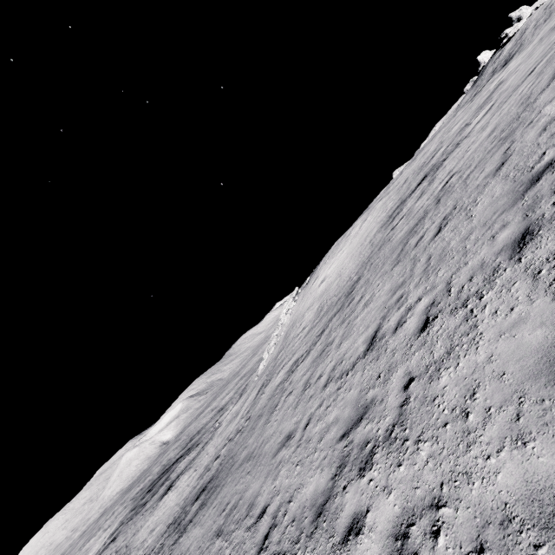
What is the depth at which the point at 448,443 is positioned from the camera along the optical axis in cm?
347

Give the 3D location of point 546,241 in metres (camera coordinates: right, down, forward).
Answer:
(4.03, -0.54, 4.15)

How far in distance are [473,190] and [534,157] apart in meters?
2.06

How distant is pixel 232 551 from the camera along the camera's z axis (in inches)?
280

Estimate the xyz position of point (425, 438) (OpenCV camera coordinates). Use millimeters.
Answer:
(2056, 2237, 3859)

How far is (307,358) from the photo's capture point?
13250 mm

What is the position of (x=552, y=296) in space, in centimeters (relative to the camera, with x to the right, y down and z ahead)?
(345, 23, 347)

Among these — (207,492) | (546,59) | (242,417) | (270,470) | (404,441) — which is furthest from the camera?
(242,417)

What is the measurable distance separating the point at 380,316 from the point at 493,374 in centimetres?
482

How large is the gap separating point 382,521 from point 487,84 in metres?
32.3

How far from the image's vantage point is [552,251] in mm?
3932

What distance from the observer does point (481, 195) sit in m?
7.39

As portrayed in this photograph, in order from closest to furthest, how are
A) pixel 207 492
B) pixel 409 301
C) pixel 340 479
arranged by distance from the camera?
pixel 340 479 → pixel 409 301 → pixel 207 492

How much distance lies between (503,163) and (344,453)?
8.35 metres

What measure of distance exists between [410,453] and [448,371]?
1.34m

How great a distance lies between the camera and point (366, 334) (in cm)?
839

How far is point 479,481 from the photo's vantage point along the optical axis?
287cm

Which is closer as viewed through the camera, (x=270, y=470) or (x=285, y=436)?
(x=270, y=470)

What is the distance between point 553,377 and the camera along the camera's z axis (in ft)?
9.38

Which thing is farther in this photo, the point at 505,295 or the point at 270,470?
the point at 270,470

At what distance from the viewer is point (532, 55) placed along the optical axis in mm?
14211

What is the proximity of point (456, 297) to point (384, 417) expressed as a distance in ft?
8.71

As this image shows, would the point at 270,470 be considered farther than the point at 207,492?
No
